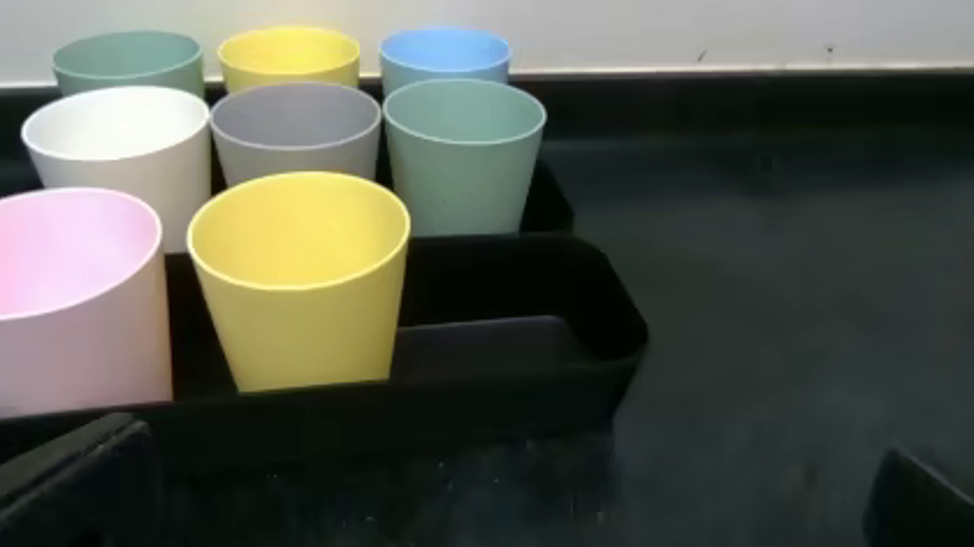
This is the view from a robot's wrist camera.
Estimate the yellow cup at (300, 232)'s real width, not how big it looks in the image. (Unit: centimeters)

6.3 centimeters.

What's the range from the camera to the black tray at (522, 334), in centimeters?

34.2 centimeters.

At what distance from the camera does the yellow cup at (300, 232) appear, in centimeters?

28.9 centimeters.

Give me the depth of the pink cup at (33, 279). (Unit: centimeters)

27.2 centimeters.

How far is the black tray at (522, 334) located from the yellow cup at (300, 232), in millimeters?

113 millimeters.

